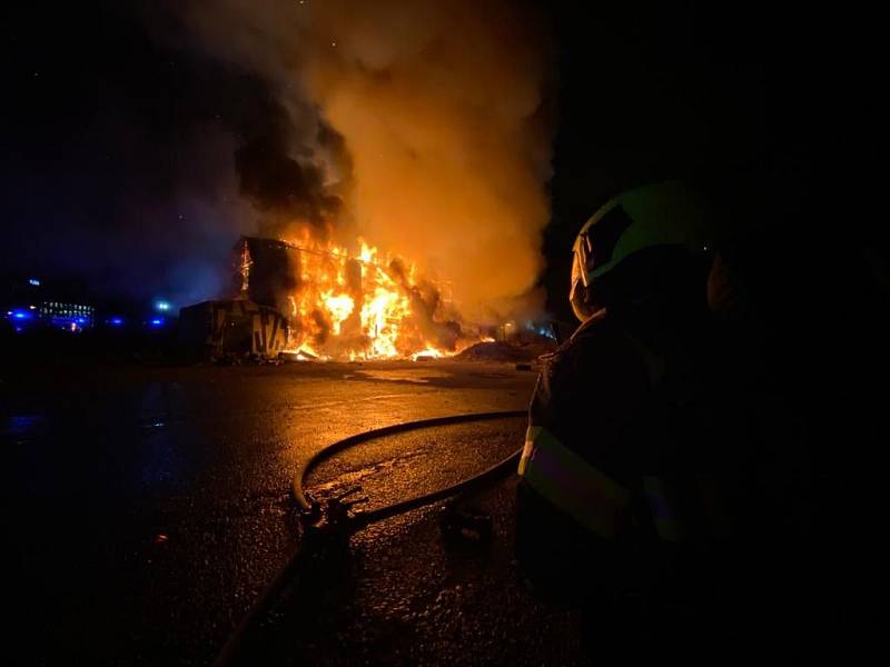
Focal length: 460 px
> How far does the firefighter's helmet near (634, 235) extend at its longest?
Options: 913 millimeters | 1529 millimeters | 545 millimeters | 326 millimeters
326 millimeters
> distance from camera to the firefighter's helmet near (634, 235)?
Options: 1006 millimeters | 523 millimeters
1006 millimeters
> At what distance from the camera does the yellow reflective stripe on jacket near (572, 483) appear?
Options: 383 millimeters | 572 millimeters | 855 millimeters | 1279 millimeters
855 millimeters
